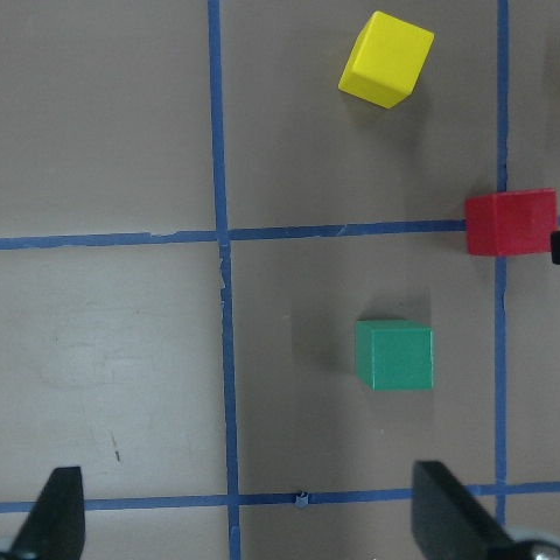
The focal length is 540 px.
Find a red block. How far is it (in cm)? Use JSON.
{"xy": [505, 222], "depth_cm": 42.0}
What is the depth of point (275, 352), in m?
0.479
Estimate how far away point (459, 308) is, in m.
0.474
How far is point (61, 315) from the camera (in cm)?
47.9
